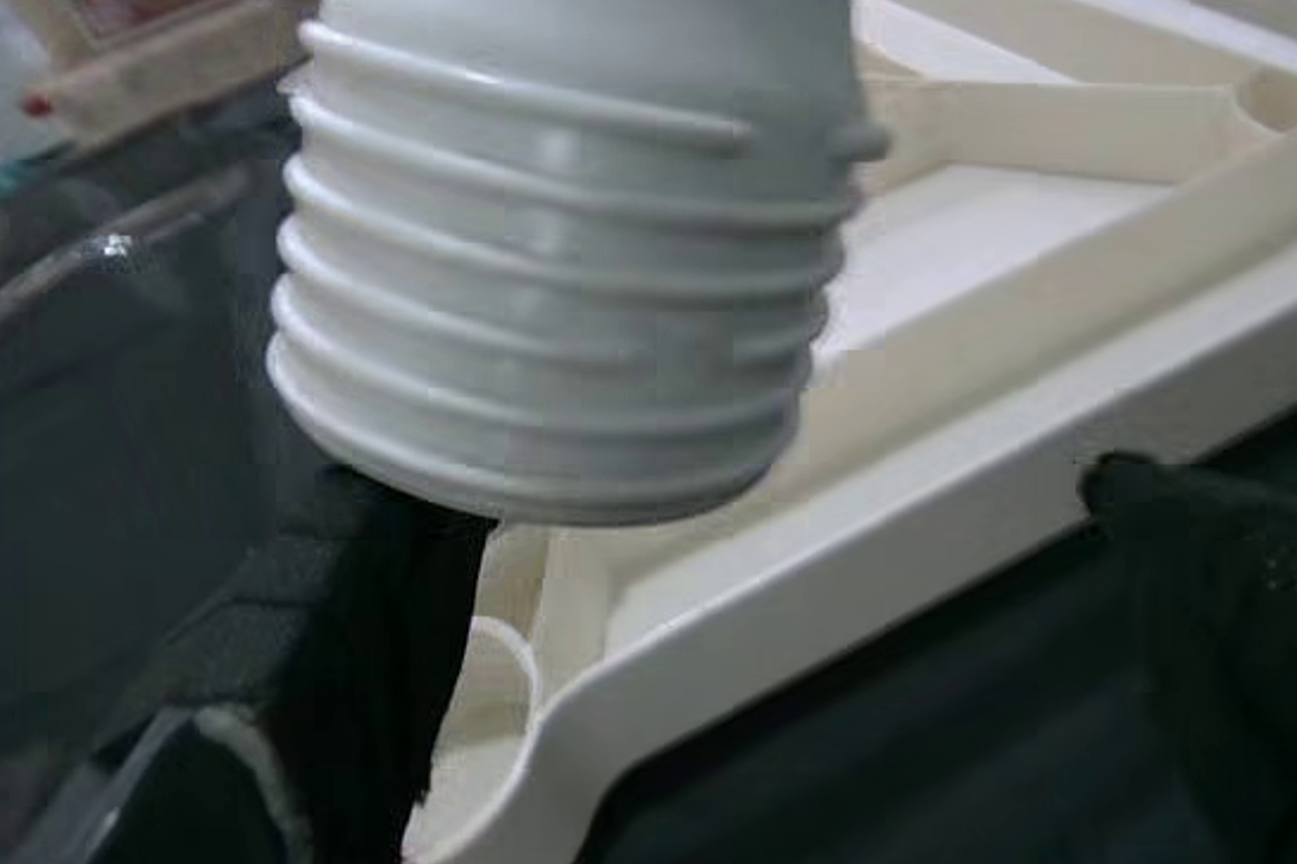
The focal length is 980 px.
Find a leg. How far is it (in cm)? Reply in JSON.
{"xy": [565, 184], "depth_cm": 6.2}
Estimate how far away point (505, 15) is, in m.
0.06
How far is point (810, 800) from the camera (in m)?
0.19
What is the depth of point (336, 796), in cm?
6.5
